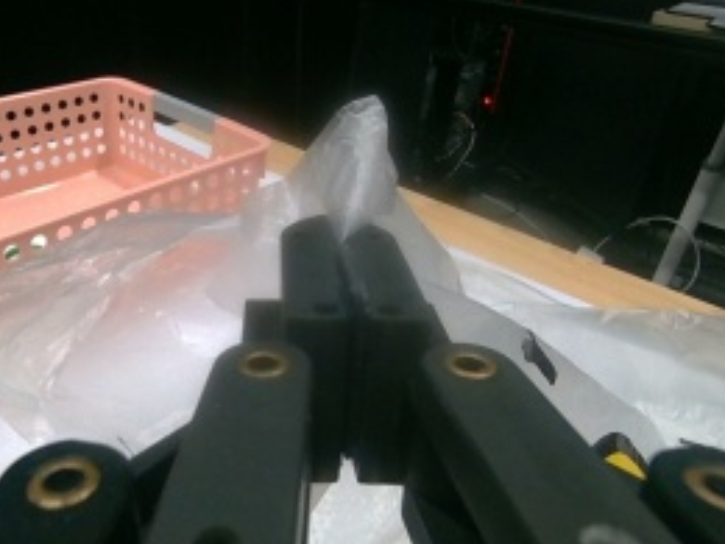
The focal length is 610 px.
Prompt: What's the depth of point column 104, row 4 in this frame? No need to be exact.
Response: about 4 ft

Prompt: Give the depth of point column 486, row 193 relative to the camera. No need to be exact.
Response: about 6 ft

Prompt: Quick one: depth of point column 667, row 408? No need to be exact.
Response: about 1 ft

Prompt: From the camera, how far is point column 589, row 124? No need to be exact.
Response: about 6 ft

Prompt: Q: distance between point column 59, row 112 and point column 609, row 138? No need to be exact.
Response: about 5 ft

